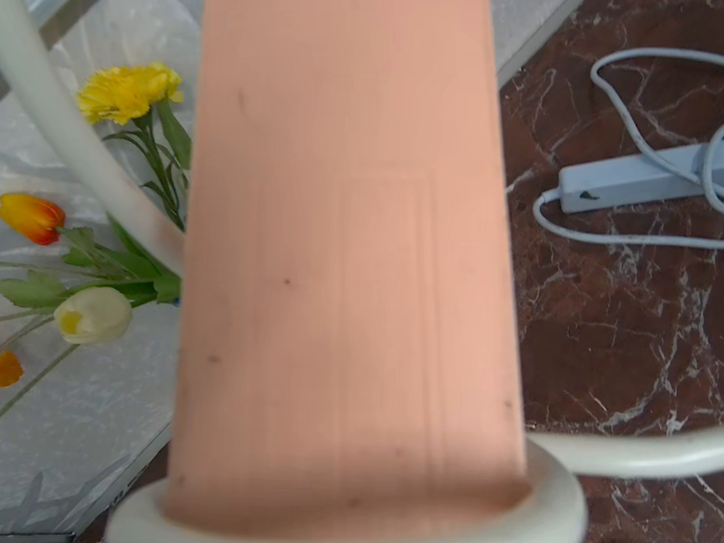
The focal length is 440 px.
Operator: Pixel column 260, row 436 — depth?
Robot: 60 millimetres
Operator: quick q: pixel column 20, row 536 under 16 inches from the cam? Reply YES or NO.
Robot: NO
